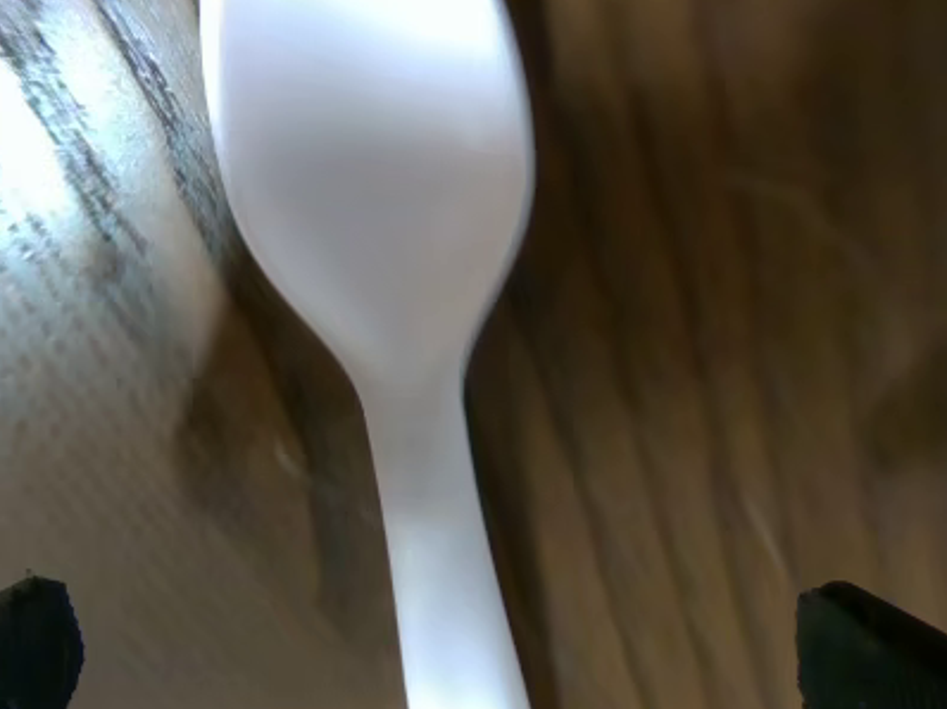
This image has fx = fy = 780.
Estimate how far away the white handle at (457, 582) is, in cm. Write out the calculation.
Actual size ~ 1.6 cm
Edges: (396, 594), (494, 575)
Apparent size = sqrt((494 - 396)**2 + (594 - 575)**2) = 100 px
Distance = focal length * actual size / apparent size = 780 * 1.6 / 100 = 12.5 cm
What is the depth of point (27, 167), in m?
0.09
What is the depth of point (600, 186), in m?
0.09
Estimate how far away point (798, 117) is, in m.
0.09
